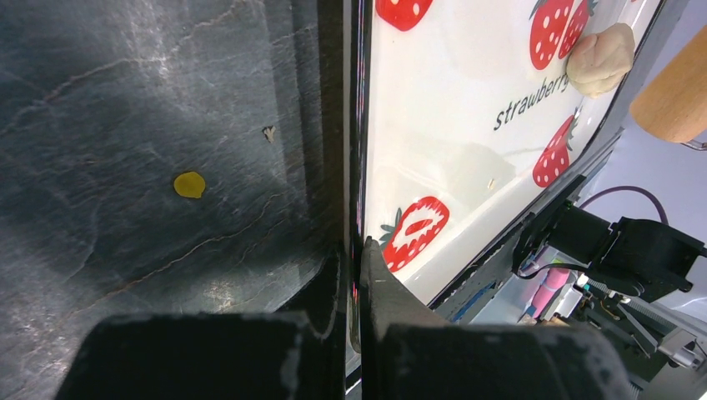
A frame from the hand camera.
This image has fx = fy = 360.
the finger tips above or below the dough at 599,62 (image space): below
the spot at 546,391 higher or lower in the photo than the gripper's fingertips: lower
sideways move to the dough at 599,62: right: 157 mm
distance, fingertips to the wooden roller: 205 mm
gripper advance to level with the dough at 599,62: 133 mm
